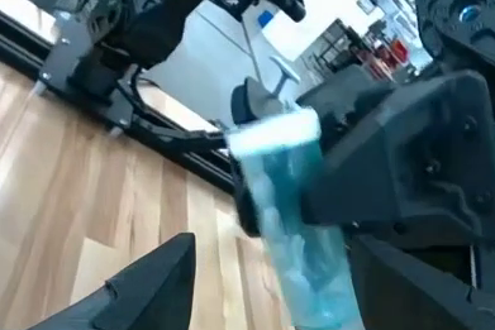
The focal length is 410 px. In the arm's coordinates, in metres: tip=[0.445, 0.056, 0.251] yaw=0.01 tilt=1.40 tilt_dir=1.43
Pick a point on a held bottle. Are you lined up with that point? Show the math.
Held bottle: pixel (294, 237)
Where the gripper would land if lowered vertically: below the picture
Gap right in the picture ≈ 0.006 m
Gap up in the picture ≈ 0.011 m
Picture right, in the arm's axes = (cos(yaw), sin(yaw)) = (cos(0.01), sin(0.01)) = (1.000, 0.010)
Picture up, in the arm's axes = (-sin(yaw), cos(yaw)) = (-0.010, 1.000)
Move = gap right × picture right + gap up × picture up = 0.006 × (1.000, 0.010) + 0.011 × (-0.010, 1.000) = (0.006, 0.011) m
Target = tip + move = (0.445, 0.056) + (0.006, 0.011) = (0.451, 0.067) m
Length of the move = √(0.006² + 0.011²) = 0.013 m
Lined up (within 0.02 m)? 0.013 < 0.02, so yes
